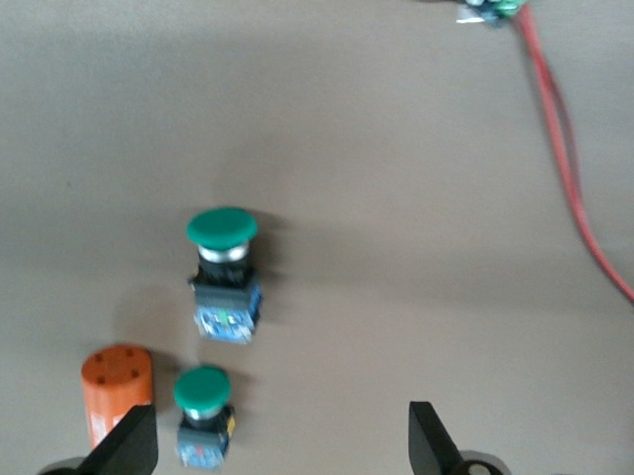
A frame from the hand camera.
[request] What's the range from the camera to pixel x=470, y=361?
Options: 78.7 inches | 41.1 inches | 21.5 inches | 11.2 inches
[reply] 11.2 inches
[request] In this picture, how far from the camera is pixel x=66, y=117?
Options: 3.6 inches | 9.6 inches | 5.8 inches | 15.7 inches
[reply] 9.6 inches
[request] Say which is nearer to the lens: pixel x=380, y=295 or pixel x=440, y=29.
Options: pixel x=440, y=29 | pixel x=380, y=295
[reply] pixel x=440, y=29
